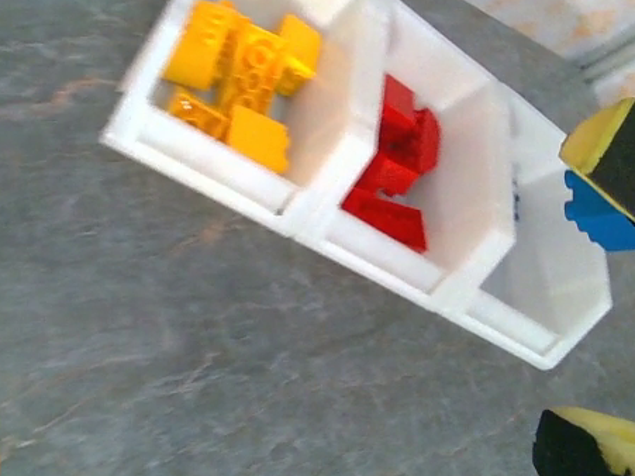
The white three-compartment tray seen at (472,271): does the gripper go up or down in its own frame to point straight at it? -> down
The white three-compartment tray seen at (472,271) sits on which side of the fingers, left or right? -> right
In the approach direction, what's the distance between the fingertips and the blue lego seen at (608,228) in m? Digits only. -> 0.153
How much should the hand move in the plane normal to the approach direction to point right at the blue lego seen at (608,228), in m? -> right: 0.154, then down: 0.032
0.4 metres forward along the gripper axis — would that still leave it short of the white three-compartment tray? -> no
